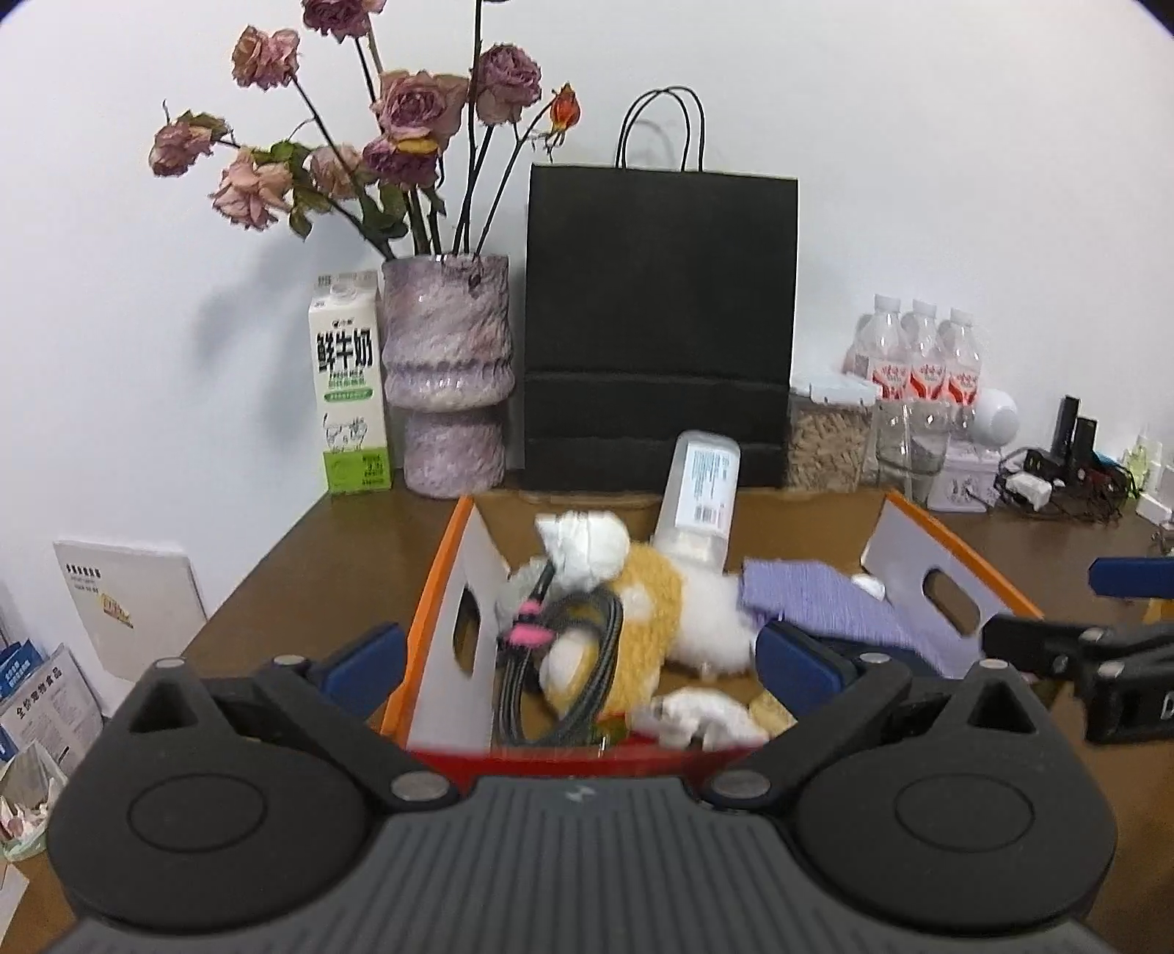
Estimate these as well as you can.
**So the gripper opens to 4in. Is the white tissue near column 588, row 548 too wide for it?**
no

**Given that the milk carton near column 344, row 329 won't move, must the purple cloth near column 808, row 594 go left or right to reach it?**
left

**To head to the milk carton near column 344, row 329, should the white tissue move down or up in the image?**
up

**To put the milk carton near column 344, row 329 at the purple cloth near column 808, row 594, which way in the frame must it move? Answer with up or down.**
down

